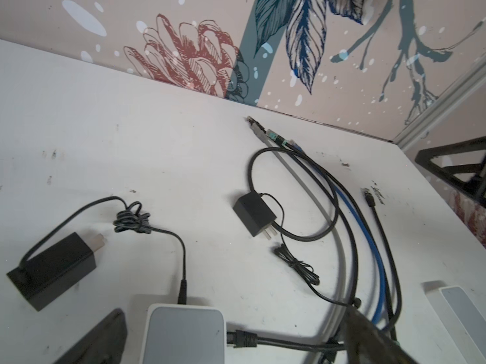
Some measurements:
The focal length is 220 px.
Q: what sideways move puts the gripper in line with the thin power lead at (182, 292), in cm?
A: Close to 4.6 cm to the left.
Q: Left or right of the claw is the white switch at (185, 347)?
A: Looks like left.
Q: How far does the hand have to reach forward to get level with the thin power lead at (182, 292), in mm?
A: Around 88 mm to go.
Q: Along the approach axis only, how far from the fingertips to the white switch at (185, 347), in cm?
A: The white switch at (185, 347): 4.7 cm.
